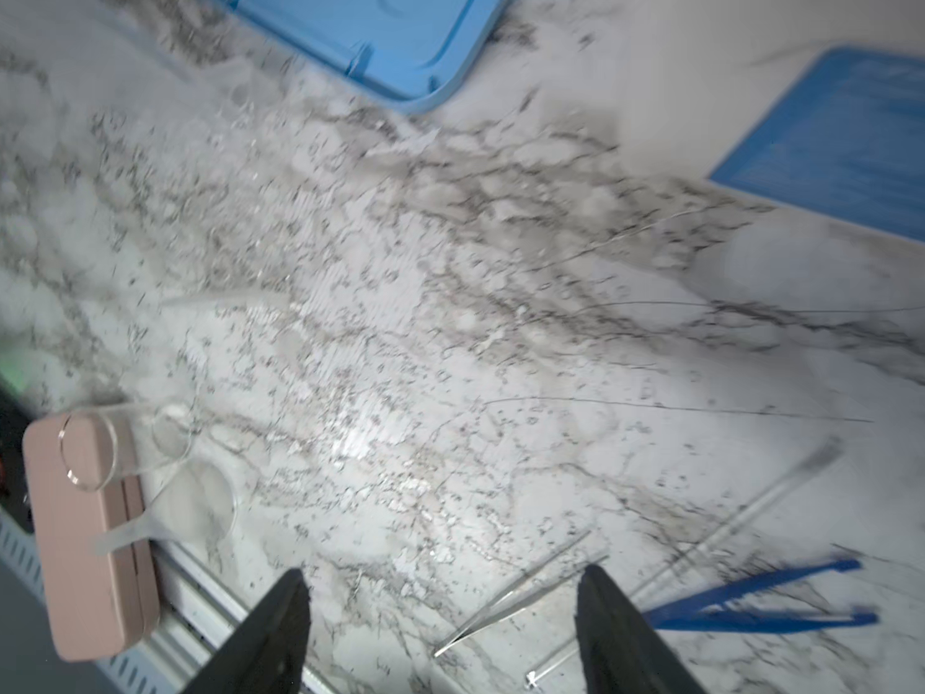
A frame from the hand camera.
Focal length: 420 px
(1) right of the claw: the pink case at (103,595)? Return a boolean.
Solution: False
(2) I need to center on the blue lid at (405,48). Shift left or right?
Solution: Left.
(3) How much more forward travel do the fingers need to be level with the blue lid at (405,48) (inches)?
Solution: 9.3 inches.
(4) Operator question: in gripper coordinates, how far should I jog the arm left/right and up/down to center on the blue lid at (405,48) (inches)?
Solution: 0.5 inches left, then 5.1 inches up.
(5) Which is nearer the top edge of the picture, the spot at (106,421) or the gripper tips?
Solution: The spot at (106,421).
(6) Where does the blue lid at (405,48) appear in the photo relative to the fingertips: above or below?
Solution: Above.
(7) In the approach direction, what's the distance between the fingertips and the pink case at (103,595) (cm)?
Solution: 12.7 centimeters.
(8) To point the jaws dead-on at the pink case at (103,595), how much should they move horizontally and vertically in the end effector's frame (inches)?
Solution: 8.8 inches left, then 7.0 inches down.
